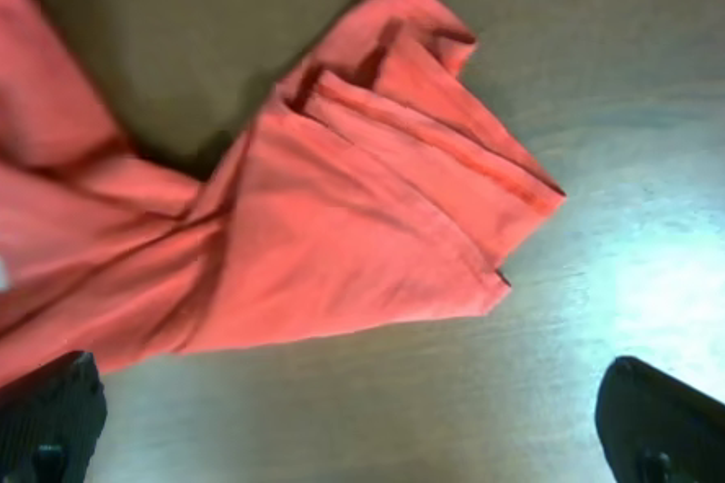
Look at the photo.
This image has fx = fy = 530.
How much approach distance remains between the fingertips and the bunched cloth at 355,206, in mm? 181
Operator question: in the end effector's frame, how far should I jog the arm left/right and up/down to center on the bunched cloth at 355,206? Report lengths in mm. 2 to the right, then 55 down
